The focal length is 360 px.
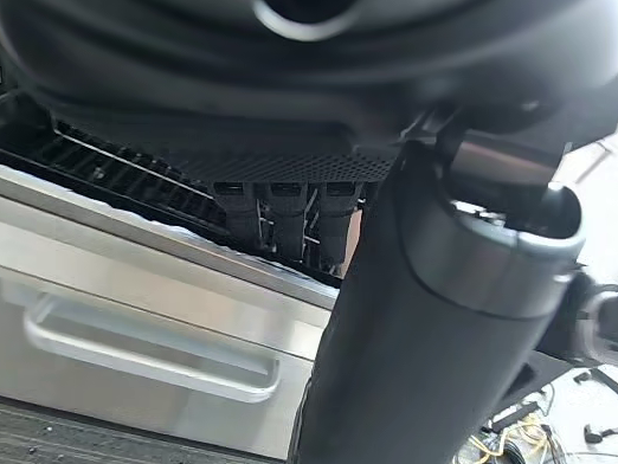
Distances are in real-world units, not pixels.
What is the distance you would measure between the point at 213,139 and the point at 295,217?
0.272 ft

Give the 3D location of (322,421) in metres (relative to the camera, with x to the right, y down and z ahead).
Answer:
(0.003, 0.043, 0.079)

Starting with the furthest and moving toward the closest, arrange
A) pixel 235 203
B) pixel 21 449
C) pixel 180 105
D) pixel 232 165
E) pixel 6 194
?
pixel 21 449 → pixel 6 194 → pixel 235 203 → pixel 232 165 → pixel 180 105

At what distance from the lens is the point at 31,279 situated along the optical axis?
20.3 cm

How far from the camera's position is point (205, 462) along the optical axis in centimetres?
64.8

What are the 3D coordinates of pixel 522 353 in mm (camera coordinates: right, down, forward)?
(40, 22, 64)

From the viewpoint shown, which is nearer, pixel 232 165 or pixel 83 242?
pixel 232 165

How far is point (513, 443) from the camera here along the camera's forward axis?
959mm

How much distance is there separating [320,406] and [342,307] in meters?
0.025

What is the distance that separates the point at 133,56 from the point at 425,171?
0.157 feet

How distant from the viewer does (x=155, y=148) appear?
0.229ft

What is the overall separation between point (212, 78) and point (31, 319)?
0.760ft

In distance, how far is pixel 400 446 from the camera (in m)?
0.073

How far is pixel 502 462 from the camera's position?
35.39 inches

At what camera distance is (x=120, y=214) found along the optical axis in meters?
0.184

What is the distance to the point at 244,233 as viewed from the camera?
7.44 inches

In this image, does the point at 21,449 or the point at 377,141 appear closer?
the point at 377,141

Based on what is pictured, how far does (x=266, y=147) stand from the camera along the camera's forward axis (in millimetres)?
69

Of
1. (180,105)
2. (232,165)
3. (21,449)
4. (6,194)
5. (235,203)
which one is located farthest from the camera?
(21,449)

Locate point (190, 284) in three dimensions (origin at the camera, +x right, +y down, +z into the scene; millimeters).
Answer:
(-69, 31, 207)

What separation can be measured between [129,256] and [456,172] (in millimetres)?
187

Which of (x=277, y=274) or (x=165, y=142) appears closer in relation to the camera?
(x=165, y=142)

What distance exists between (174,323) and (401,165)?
0.660 ft
